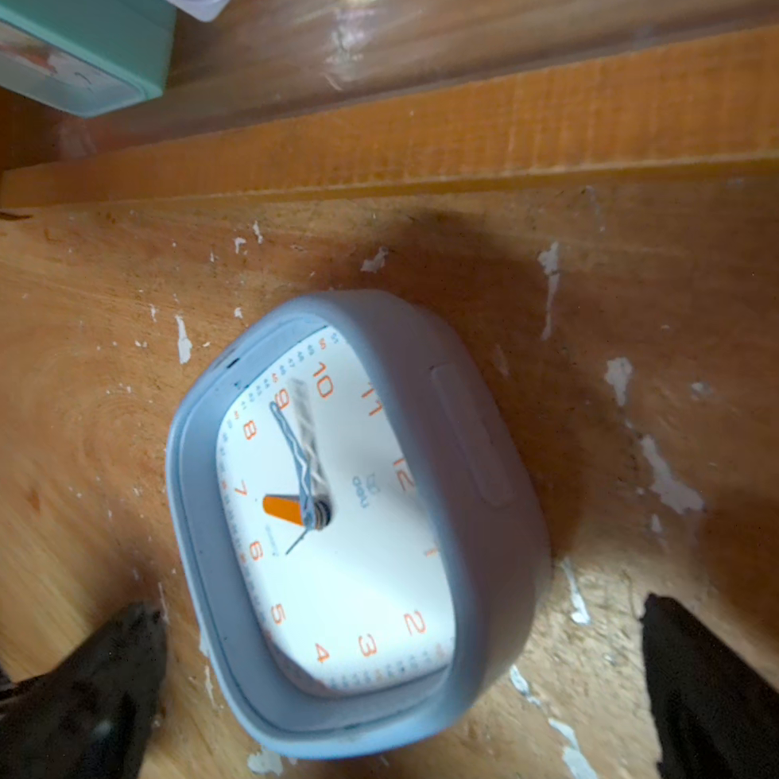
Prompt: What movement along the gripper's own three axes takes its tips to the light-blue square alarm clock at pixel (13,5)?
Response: Left: 4in, up: 4in and forward: 4in.

